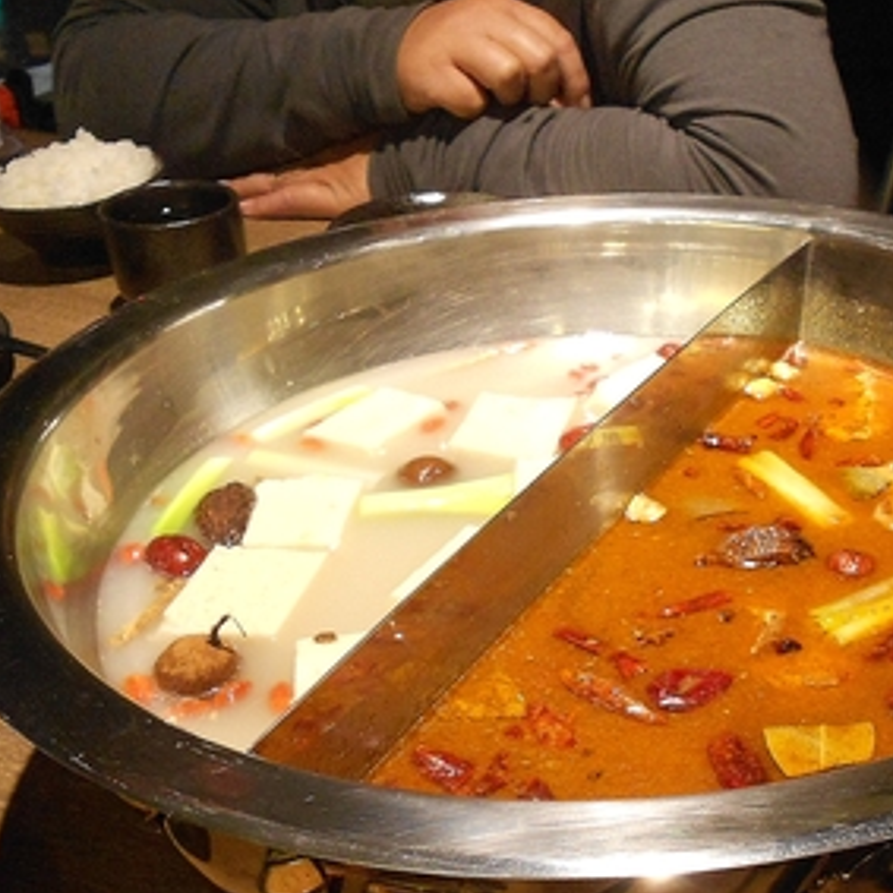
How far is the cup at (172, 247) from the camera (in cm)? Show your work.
Edges: (107, 254), (240, 204)
Real size ≈ 8.5 cm
Size in pixels = √((240 - 107)² + (254 - 204)²) = 142 px
Focal length ≈ 1420 px
Depth = focal length · real size / size in pixels = 1420 · 8.5 / 142 = 85.0 cm
